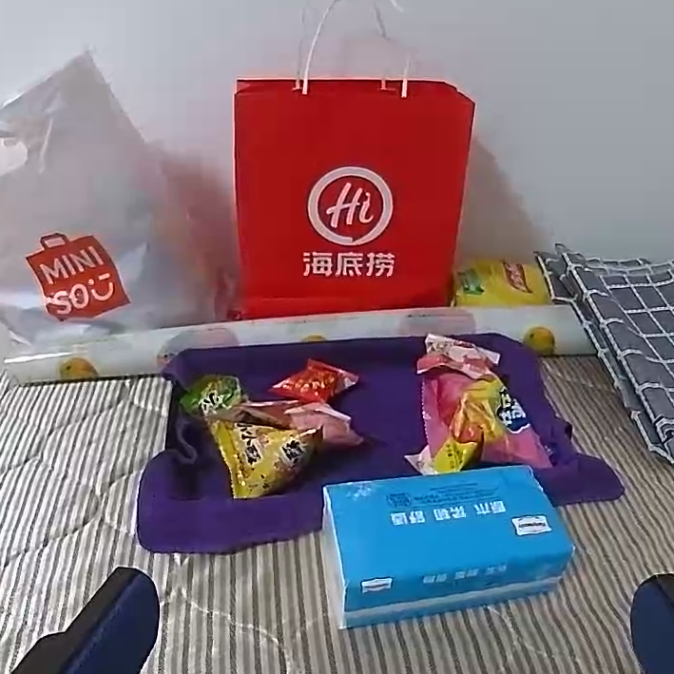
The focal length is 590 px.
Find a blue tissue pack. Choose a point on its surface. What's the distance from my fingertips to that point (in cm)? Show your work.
Where the fingertips would meet: at (394, 563), depth ≈ 13.1 cm
Blue tissue pack: at (447, 545), depth ≈ 36.4 cm
Ahead = object depth − fingertip depth = 36.4 − 13.1 = 23.3 cm
Right of the fingertips ≈ 3.3 cm
Down from the fingertips ≈ 5.0 cm
Total distance = √(ahead² + right² + down²) = √(23.3² + 3.3² + 5.0²) = 24.1 cm
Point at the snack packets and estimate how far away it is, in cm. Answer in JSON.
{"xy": [261, 445], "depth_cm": 43.7}
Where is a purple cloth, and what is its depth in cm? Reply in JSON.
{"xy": [214, 516], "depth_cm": 39.9}
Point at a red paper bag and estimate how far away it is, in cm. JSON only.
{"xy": [352, 193], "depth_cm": 55.1}
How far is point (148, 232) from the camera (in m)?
0.503
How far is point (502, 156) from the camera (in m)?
0.678
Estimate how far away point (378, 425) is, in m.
0.535
